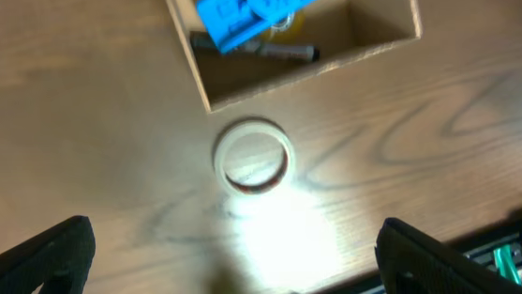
(1) open gripper how much for the tape roll? No need to be exact. Tell me briefly.
Solution: Something like 10 cm.
(2) Looking at this photo, what's the depth of the tape roll? No need to be exact. Tell me briefly.
Solution: Approximately 34 cm.
